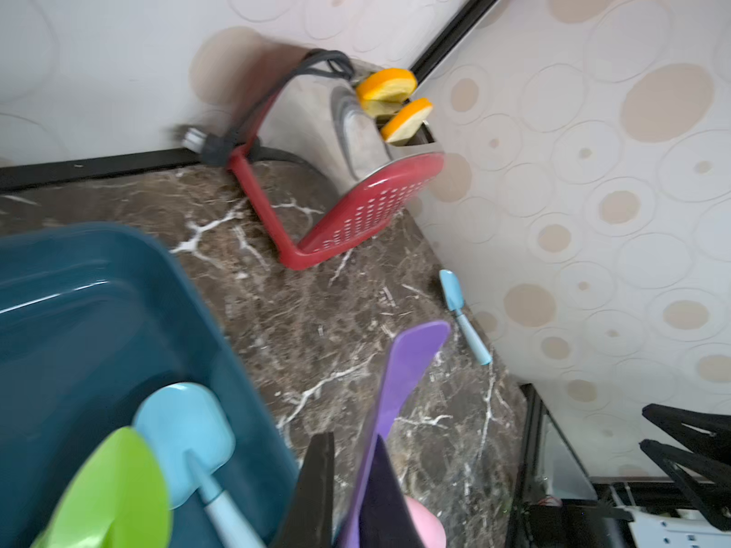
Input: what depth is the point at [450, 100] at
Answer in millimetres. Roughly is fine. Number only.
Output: 674
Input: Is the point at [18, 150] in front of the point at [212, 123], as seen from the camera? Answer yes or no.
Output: yes
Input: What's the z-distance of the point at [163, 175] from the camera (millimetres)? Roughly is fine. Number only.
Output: 355
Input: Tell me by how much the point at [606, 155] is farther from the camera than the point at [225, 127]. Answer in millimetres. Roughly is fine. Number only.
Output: 145
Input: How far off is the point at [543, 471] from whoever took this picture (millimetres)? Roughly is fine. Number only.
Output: 666
